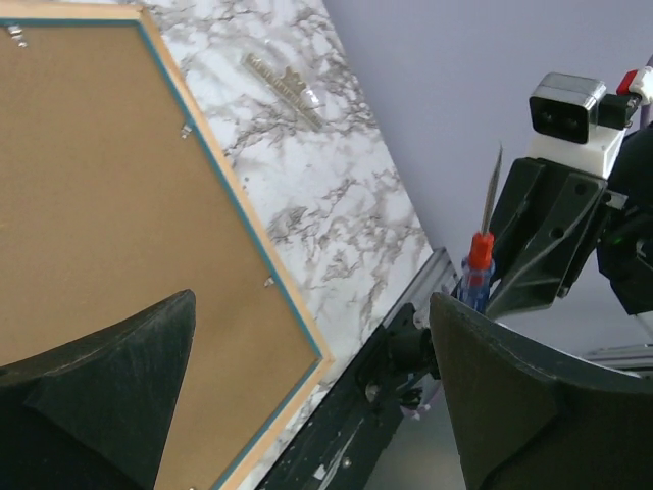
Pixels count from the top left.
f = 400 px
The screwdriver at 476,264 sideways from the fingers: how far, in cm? It comes to 10.0 centimeters right.
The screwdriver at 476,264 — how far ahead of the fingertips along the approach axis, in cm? The screwdriver at 476,264: 7.4 centimeters.
